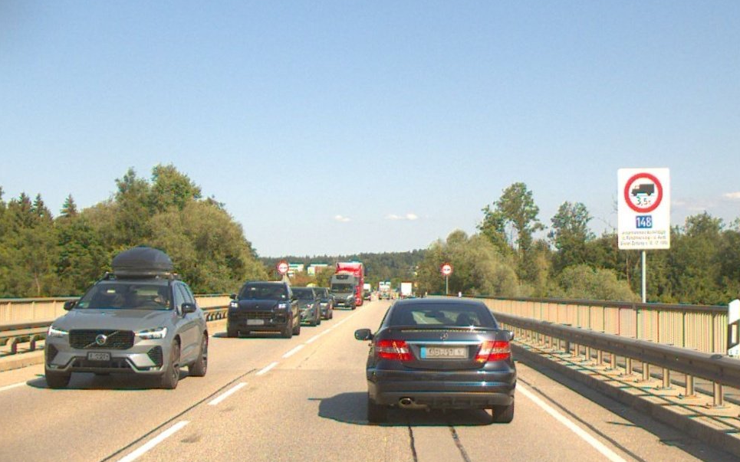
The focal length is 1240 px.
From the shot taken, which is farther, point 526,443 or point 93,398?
point 93,398

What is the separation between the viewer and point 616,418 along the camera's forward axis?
1500cm

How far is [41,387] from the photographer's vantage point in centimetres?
1917

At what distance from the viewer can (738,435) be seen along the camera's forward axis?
11877mm

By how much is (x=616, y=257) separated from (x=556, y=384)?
459cm

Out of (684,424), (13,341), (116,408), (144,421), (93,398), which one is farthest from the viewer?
(13,341)

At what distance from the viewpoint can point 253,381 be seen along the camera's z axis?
21098 mm

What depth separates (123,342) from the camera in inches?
722

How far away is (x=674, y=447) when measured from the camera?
40.5ft

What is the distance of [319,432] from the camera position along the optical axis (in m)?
13.5

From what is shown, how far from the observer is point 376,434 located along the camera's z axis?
13.2 m

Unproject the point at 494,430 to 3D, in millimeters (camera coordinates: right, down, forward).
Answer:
(1392, 2121, 13677)

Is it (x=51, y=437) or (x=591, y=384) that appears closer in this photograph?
(x=51, y=437)

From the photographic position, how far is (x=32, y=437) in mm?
12706

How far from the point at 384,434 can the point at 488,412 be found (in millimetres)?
1139

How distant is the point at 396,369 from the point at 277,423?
211 centimetres

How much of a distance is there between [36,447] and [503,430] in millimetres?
4992

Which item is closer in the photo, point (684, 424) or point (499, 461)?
point (499, 461)

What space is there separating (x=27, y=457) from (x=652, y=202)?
1579 cm

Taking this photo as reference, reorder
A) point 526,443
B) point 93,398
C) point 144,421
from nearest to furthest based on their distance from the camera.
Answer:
1. point 526,443
2. point 144,421
3. point 93,398

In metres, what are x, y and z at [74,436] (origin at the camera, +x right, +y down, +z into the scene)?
(-3.08, 2.04, 12.94)

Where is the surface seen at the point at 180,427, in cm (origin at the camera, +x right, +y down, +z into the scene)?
(-212, 211, 1388)

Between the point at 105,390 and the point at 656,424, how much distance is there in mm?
8527
